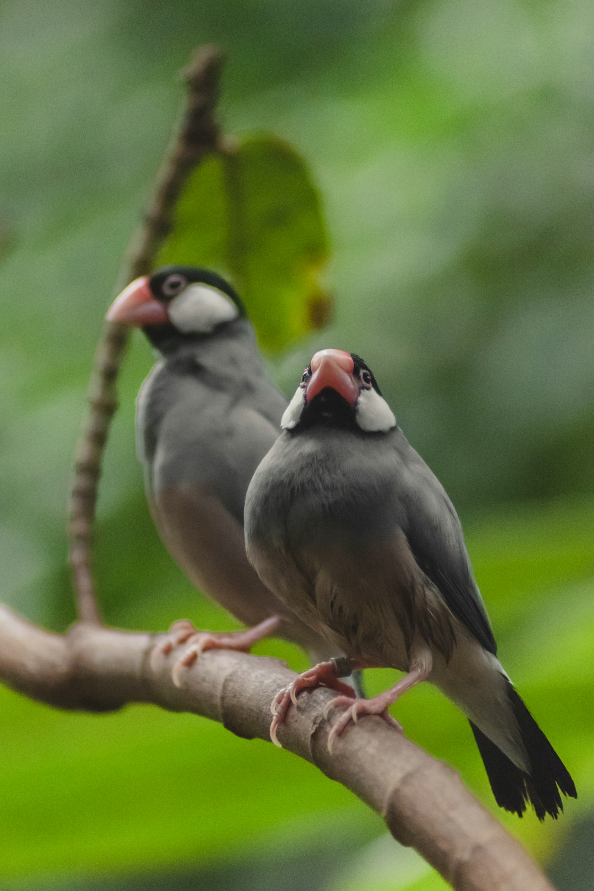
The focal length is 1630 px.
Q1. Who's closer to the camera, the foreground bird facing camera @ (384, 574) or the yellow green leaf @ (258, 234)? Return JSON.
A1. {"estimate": "foreground bird facing camera"}

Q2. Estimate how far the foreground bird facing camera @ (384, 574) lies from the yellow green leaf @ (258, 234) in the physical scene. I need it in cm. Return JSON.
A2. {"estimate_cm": 20.2}

